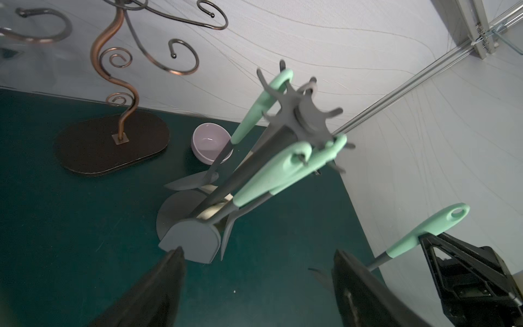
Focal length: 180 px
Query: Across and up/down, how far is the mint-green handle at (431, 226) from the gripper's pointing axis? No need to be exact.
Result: Right: 0.25 m and down: 0.11 m.
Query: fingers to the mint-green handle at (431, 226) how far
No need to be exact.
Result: 0.30 m.
